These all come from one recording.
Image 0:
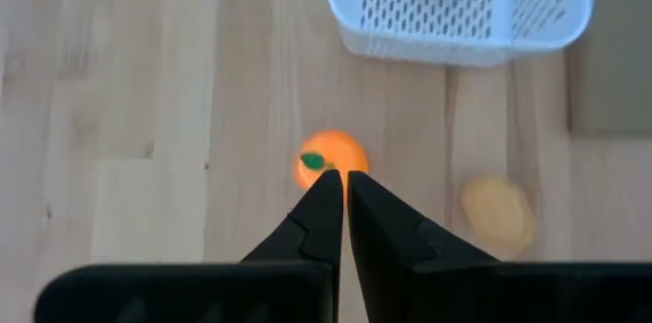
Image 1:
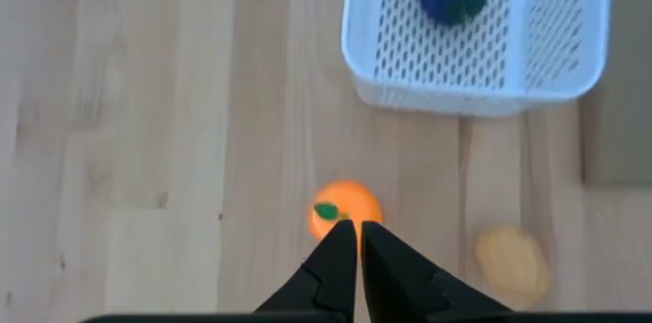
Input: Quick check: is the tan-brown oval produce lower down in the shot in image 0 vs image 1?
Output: no
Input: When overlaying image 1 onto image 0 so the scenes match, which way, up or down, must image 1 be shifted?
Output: up
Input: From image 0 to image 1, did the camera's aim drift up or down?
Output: up
